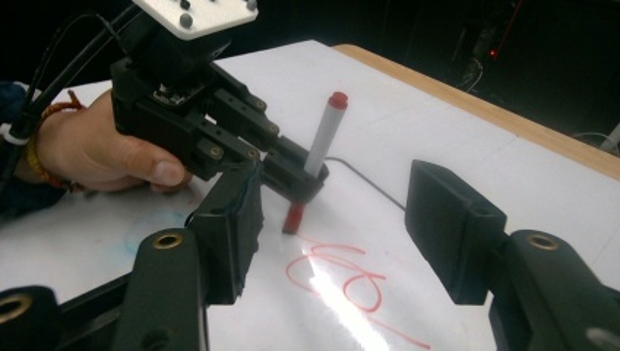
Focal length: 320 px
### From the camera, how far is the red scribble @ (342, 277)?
roughly 21.6 centimetres

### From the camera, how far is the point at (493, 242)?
roughly 7.4 centimetres

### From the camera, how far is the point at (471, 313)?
roughly 20.2 centimetres

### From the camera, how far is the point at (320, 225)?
roughly 25.0 centimetres

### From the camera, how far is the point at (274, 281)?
roughly 21.1 centimetres

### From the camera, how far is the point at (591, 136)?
roughly 134.8 centimetres

